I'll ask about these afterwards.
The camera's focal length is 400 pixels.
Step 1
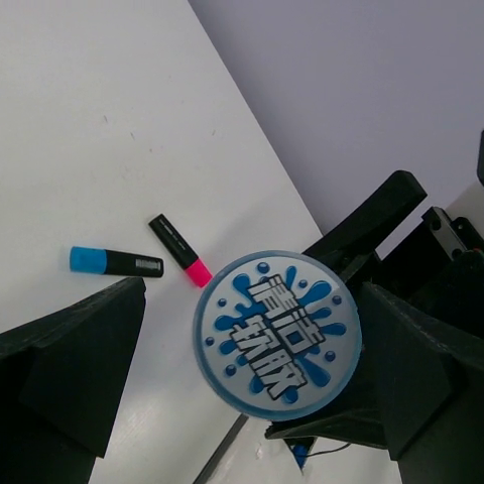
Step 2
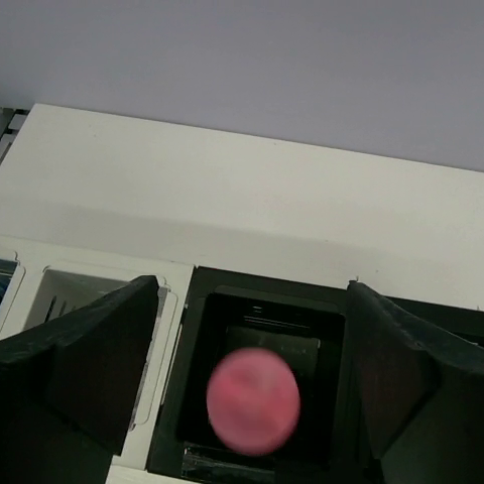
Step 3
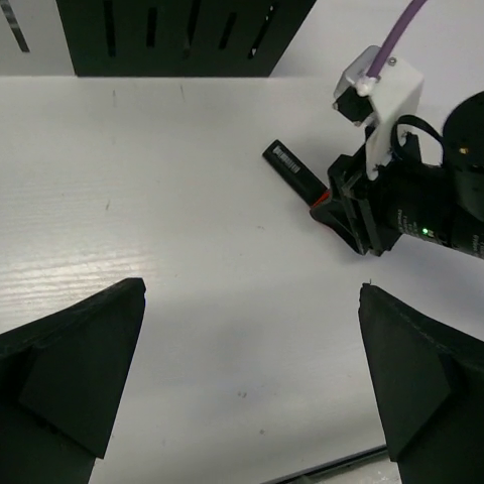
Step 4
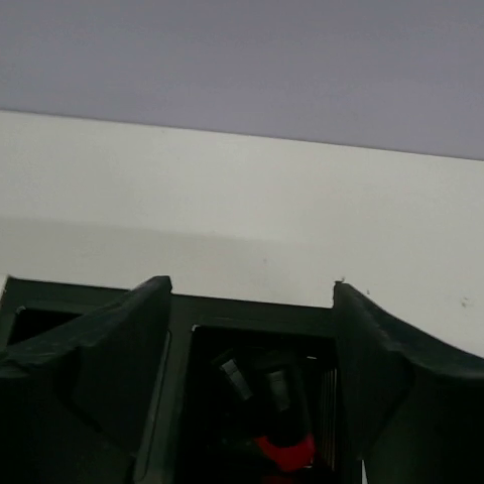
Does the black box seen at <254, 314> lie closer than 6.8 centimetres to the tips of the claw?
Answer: yes
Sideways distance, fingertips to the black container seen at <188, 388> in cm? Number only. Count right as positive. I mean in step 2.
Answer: -3.4
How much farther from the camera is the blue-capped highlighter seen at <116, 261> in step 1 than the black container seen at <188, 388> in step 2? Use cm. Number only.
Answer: 22.0
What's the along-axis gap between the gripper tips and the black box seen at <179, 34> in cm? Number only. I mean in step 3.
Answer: 25.6
